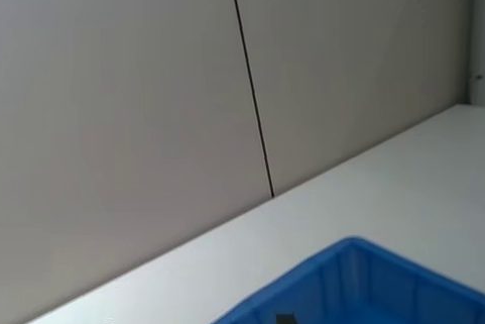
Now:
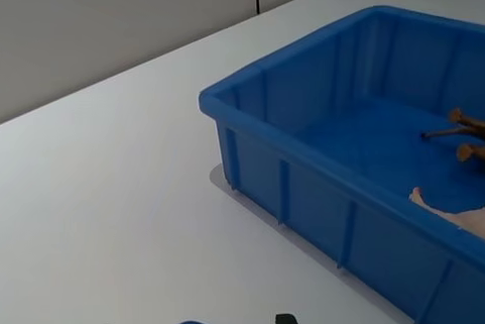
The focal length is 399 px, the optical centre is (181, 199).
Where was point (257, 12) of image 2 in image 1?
[272, 196]
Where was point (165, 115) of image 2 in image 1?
[188, 311]
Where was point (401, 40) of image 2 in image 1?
[376, 268]
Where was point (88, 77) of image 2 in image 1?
[127, 263]
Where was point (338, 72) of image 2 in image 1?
[326, 291]
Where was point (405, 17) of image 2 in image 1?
[375, 253]
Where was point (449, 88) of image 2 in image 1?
[420, 313]
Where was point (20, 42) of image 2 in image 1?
[74, 244]
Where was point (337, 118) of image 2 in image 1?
out of view
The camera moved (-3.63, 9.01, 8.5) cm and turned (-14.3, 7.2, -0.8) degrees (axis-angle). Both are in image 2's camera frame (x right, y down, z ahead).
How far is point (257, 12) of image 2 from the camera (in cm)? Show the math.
Same point in image 1: (272, 196)
Lens distortion: small
Without the rotation = (272, 196) rotated by (14.3, -7.2, 0.8) degrees = (223, 96)
Shift in y = 96 − 12 = 84 px
Pixels from centre = 96 − 199 = -103 px
Depth = (focal length × move down − pixels from centre × move ahead) ÷ shift = (399 × 9.01 − (-103) × 8.5) ÷ 84 = (3594.99 − (-875.5)) ÷ 84 = 4470.49 ÷ 84 = 53.2 cm
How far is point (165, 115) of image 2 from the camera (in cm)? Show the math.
Same point in image 1: (188, 311)
Lens distortion: small
Without the rotation = (188, 311) rotated by (14.3, -7.2, 0.8) degrees = (137, 209)
Shift in y = 209 − 115 = 94 px
Pixels from centre = 209 − 199 = 10 px
Depth = (focal length × move down − pixels from centre × move ahead) ÷ shift = (399 × 9.01 − 10 × 8.5) ÷ 94 = (3594.99 − 85) ÷ 94 = 3509.99 ÷ 94 = 37.3 cm
